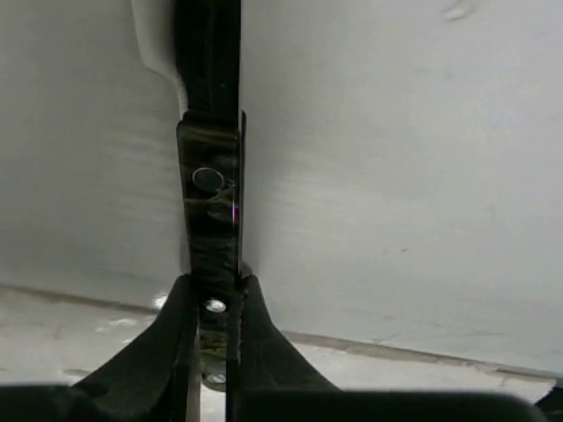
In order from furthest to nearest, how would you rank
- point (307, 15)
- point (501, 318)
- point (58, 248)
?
point (501, 318)
point (58, 248)
point (307, 15)

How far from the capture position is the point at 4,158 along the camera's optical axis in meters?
0.112

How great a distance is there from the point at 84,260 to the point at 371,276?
0.080 m

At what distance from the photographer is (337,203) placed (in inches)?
5.01

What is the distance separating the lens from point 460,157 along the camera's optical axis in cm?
11.6

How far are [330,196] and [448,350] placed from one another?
0.100 m

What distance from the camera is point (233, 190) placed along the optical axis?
4.43 inches

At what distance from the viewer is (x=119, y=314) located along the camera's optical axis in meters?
0.162

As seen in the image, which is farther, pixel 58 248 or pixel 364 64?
pixel 58 248

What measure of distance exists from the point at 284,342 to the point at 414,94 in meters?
0.052

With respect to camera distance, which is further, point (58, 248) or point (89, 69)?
point (58, 248)

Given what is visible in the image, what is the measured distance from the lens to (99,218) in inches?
5.08

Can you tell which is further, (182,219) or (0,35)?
(182,219)

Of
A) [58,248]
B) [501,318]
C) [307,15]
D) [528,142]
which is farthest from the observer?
[501,318]

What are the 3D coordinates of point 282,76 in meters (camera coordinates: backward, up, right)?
(-0.098, 0.024, 0.000)

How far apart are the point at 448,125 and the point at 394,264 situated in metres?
0.051

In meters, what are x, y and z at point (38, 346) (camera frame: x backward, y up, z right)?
(-0.173, -0.046, -0.082)

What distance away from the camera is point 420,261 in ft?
0.485

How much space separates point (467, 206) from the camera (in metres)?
0.129

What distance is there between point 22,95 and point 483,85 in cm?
8.6

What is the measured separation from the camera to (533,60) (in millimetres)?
97

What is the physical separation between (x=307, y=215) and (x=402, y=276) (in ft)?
0.131

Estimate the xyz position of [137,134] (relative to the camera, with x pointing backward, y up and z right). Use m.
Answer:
(-0.108, 0.016, -0.030)
